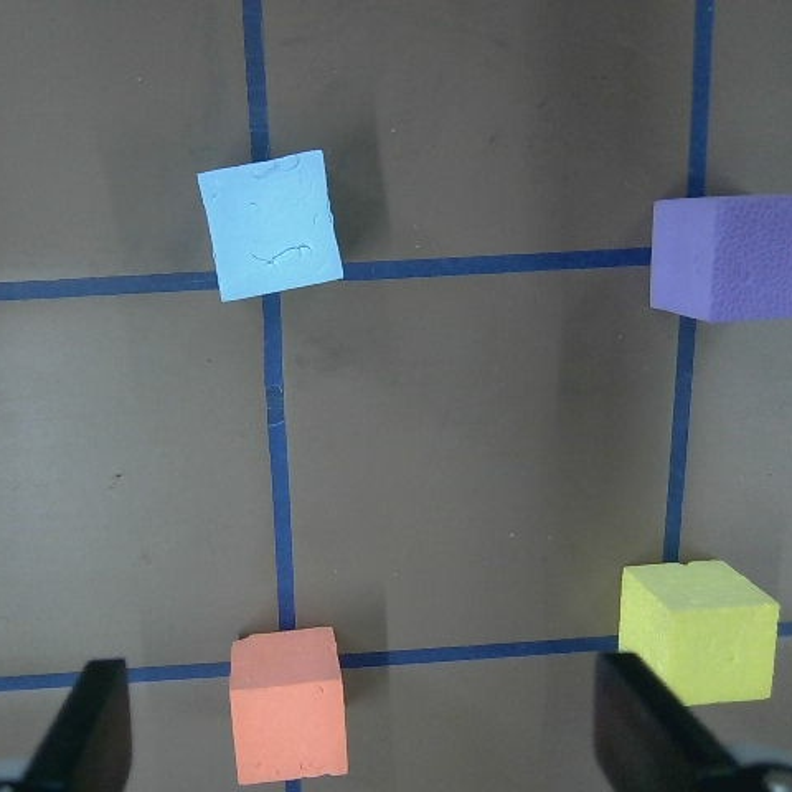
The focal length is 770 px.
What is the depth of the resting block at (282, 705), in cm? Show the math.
Physical size ≈ 6.1 cm
Edges: (231, 711), (342, 699)
Apparent size = √((342 − 231)² + (711 − 699)²) = 112 px
Distance from the camera = focal length × physical size ÷ apparent size = 770 × 6.1 ÷ 112 = 41.9 cm
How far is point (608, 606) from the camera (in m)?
0.476
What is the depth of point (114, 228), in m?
0.412
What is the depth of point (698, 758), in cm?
11.0
